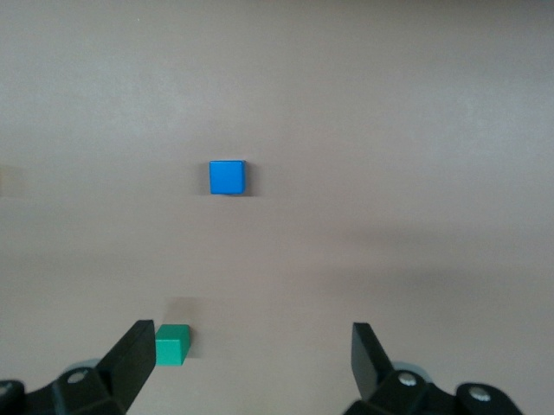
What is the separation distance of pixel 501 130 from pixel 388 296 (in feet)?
1.094

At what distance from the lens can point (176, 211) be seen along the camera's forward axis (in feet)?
1.846

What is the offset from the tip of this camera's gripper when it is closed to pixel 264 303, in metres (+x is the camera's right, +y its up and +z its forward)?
(-0.015, -0.107, 0.427)

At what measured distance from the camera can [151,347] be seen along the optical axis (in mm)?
148

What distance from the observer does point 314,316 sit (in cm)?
59.6

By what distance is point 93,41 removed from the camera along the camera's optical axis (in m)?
0.515

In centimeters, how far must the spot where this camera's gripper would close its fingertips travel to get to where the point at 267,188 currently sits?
40.4

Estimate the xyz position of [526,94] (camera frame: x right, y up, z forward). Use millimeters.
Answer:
(396, 183, 531)

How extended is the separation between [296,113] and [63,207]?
1.377 feet

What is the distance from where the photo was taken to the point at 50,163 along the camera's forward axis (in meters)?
0.548

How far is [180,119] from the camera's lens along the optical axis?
53.7 centimetres

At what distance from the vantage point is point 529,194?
558mm

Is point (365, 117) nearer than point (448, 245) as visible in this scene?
Yes

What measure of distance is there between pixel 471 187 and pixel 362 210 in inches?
7.33

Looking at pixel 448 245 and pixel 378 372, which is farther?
pixel 448 245

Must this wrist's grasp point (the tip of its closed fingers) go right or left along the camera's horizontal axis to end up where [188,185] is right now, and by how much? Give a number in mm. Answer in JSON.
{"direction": "left", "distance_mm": 140}

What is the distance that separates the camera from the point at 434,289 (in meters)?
0.587

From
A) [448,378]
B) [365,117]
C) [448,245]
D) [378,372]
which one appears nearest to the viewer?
[378,372]

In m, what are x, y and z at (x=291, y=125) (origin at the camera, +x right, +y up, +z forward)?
(0.019, 0.134, 0.539)

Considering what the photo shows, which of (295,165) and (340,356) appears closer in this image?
(295,165)

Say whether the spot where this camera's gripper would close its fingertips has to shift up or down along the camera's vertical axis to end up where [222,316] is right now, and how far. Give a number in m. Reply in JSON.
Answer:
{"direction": "down", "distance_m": 0.133}

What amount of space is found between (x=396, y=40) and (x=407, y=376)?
0.539 meters

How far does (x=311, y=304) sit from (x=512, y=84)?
48.8cm

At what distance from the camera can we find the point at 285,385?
62.0 centimetres

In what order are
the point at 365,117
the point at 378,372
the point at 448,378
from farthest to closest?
the point at 448,378, the point at 365,117, the point at 378,372

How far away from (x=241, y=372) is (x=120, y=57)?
0.576 m

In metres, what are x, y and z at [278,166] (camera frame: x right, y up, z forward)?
(-0.002, 0.070, 0.550)
